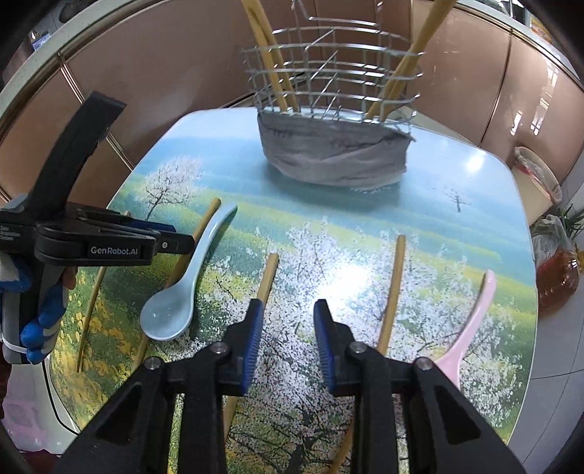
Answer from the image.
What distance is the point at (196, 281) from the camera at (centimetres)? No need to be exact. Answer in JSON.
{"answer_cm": 19}

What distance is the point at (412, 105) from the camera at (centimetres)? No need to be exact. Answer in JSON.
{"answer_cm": 86}

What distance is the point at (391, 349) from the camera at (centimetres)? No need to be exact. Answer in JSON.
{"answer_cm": 14}

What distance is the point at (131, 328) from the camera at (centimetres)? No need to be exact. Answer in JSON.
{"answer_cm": 18}

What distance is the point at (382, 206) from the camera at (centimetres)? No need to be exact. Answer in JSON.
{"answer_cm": 20}

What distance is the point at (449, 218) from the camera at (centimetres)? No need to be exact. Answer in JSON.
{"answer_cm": 18}

